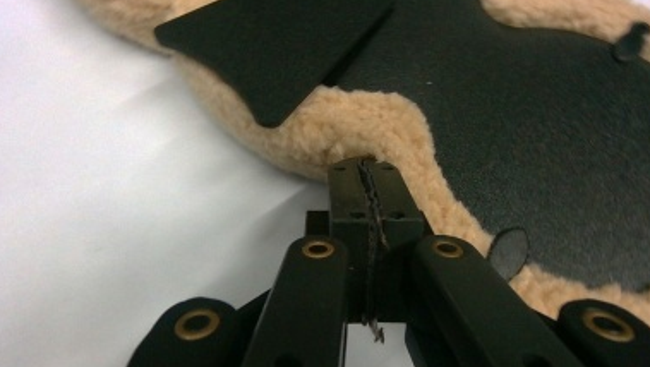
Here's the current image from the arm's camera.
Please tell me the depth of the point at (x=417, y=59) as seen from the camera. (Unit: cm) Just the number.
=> 16.1
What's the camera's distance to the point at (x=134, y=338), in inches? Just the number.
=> 4.2
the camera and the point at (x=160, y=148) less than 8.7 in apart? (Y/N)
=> Y
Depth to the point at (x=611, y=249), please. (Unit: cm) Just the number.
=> 11.2
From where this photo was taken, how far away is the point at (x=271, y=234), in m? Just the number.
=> 0.120
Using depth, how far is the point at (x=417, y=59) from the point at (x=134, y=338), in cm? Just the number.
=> 14.7
